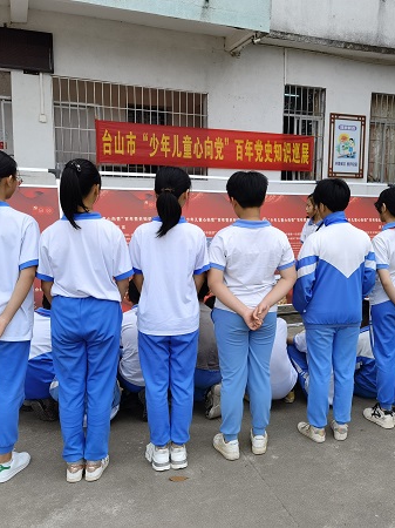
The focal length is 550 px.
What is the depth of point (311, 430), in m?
3.196
